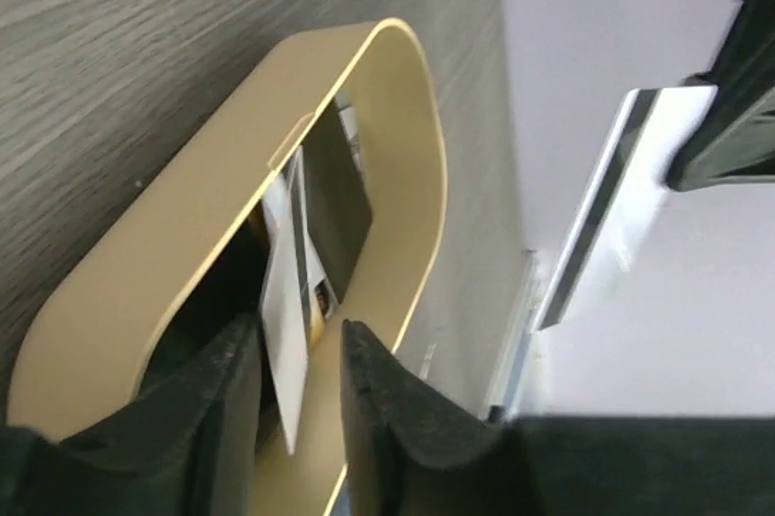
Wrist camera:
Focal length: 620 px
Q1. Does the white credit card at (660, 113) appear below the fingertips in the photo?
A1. No.

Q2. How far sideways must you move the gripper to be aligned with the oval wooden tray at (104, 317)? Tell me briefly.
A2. That's 39 mm to the left.

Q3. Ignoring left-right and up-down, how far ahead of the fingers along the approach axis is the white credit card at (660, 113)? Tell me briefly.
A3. 65 mm from the fingertips.

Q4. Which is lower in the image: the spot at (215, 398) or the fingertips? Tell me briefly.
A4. In the image, the spot at (215, 398) appears lower than the fingertips.

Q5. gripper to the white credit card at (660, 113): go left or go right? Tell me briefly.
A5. Right, judging by the image.

